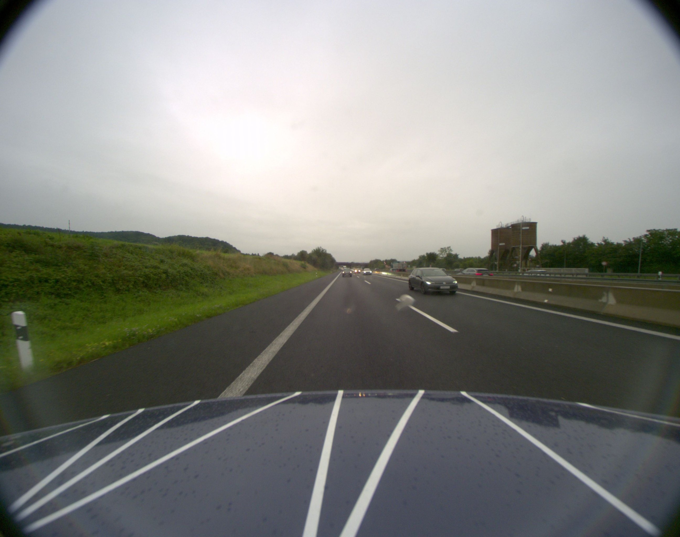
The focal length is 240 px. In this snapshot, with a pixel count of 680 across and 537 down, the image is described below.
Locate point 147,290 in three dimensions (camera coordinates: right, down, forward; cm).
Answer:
(-901, 91, 1111)

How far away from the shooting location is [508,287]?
10944mm

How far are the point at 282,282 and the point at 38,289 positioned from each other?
21738mm

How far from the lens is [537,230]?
230 ft

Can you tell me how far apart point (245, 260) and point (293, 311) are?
19464 millimetres

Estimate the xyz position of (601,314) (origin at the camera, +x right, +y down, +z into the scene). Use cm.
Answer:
(750, 125, 688)

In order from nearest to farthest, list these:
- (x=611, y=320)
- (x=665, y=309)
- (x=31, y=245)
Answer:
(x=665, y=309), (x=611, y=320), (x=31, y=245)

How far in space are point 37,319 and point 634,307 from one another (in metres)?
15.7

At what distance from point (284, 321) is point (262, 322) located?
72 cm

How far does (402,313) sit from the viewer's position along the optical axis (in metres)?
8.56

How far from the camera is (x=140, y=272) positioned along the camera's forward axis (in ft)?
36.5

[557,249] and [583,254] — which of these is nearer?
[583,254]

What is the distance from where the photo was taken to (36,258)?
28.4 ft

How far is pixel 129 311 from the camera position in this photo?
8.56 m

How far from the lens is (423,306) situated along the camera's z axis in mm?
9742

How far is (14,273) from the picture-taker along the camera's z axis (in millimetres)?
7168

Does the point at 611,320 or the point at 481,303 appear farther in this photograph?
the point at 481,303

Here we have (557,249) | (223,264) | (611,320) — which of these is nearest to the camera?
(611,320)

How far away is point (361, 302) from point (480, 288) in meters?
6.94

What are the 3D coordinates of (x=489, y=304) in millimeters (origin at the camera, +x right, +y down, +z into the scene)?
(6071, 1375, 9774)

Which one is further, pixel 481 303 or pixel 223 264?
pixel 223 264

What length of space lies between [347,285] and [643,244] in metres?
72.1

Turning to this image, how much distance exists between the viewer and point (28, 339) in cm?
573
